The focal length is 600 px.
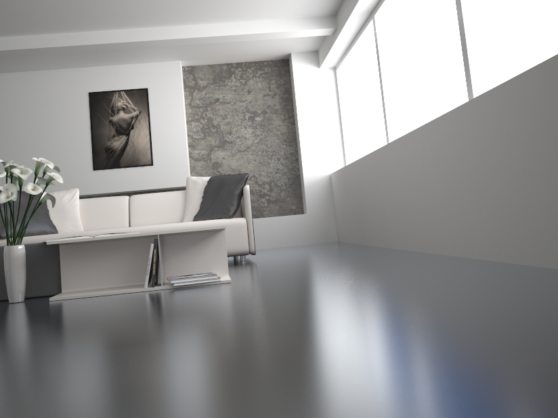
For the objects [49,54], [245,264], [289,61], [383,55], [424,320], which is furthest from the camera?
[289,61]

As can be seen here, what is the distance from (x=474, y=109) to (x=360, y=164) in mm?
2778

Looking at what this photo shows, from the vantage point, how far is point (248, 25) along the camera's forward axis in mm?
6303

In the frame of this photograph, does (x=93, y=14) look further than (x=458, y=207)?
Yes

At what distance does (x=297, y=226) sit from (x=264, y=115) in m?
1.57

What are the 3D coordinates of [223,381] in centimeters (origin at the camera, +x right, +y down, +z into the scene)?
(-11, 34, 121)

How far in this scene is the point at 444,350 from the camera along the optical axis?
1.31 meters

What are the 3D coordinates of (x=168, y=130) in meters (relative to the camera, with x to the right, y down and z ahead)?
(-1.41, -1.00, 7.51)

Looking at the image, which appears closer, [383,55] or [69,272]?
[69,272]

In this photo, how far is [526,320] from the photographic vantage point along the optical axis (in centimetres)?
154

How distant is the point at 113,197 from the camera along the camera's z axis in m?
5.71

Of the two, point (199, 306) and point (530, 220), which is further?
point (530, 220)

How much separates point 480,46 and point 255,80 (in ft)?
15.0

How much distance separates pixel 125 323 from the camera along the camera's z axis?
213 centimetres

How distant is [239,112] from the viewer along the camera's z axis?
7874mm

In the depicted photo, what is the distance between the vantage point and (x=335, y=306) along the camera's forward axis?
6.86 feet

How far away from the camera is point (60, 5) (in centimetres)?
539

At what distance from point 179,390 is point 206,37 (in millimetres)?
5593

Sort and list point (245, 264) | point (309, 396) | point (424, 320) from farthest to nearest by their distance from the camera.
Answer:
1. point (245, 264)
2. point (424, 320)
3. point (309, 396)

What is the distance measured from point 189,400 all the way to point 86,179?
673 centimetres

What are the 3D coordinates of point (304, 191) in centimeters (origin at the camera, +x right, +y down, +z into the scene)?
(33, -23, 766)

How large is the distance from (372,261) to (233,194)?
1.77 meters

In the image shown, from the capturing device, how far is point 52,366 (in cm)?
150
